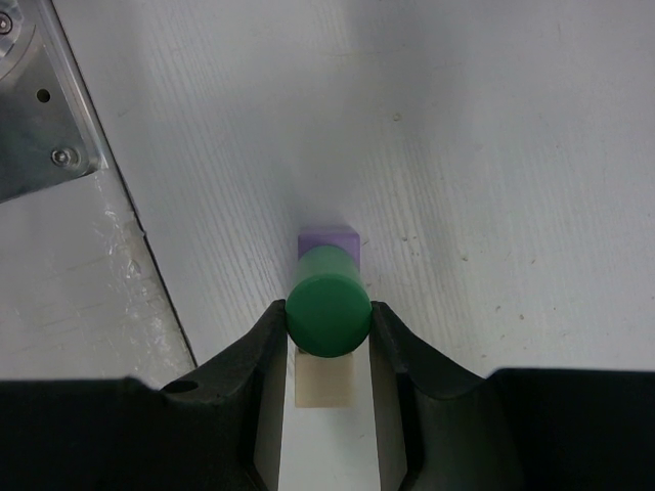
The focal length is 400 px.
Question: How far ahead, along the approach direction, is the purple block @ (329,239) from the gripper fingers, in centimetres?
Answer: 4.6

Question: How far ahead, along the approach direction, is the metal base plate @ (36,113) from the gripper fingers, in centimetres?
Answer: 8.9

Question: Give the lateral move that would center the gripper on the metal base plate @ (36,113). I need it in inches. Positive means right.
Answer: -5.5

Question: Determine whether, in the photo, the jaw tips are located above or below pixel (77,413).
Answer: above

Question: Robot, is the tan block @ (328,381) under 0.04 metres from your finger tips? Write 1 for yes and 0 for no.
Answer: 0

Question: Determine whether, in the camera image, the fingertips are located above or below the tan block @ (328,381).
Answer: above

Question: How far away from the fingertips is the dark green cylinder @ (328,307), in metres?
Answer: 0.020

